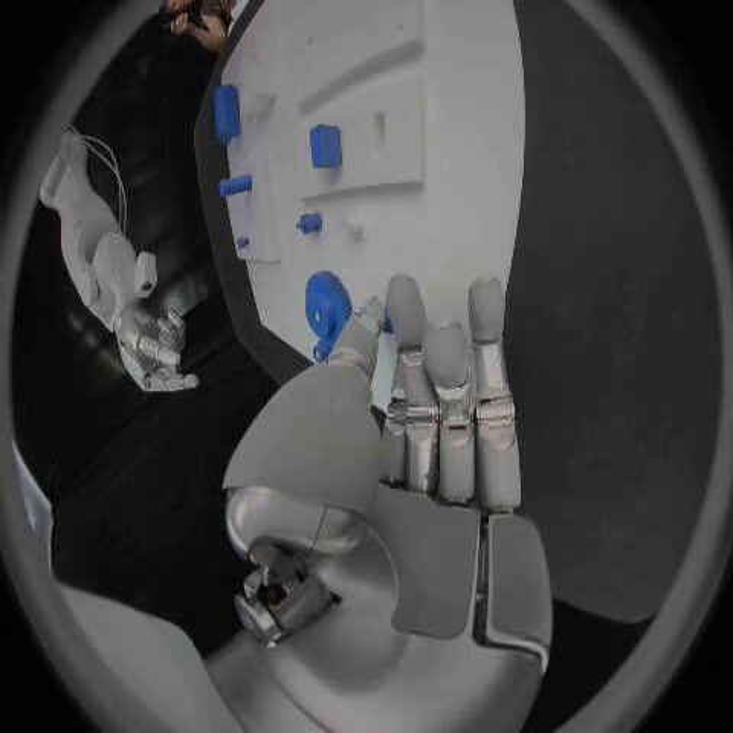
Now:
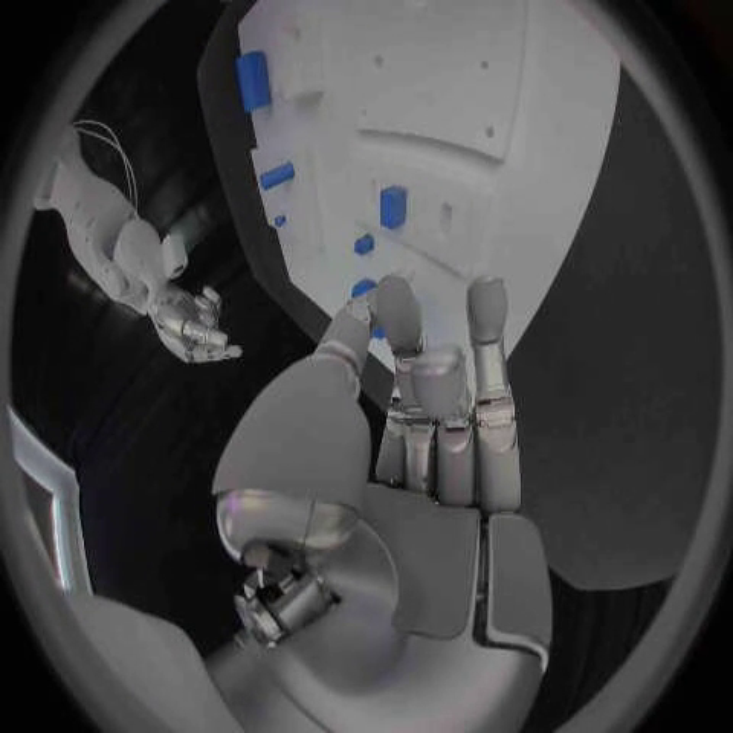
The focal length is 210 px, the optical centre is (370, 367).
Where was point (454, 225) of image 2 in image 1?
[388, 130]
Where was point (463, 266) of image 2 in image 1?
[406, 172]
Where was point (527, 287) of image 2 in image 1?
[497, 168]
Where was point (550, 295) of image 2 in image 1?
[529, 169]
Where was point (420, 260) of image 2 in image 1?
[367, 209]
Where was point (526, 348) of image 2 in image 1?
[526, 272]
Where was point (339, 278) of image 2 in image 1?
[297, 291]
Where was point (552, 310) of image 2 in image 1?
[539, 190]
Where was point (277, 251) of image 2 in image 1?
[248, 291]
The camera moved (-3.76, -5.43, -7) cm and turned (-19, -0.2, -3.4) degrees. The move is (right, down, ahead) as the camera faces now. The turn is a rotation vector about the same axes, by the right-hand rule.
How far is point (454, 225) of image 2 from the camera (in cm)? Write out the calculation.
In image 1: (388, 130)
Lens distortion: too large to triangulate
Estimated depth ≈ 11.9 cm
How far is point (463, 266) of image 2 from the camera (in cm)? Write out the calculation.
In image 1: (406, 172)
Lens distortion: too large to triangulate
Estimated depth ≈ 13.2 cm
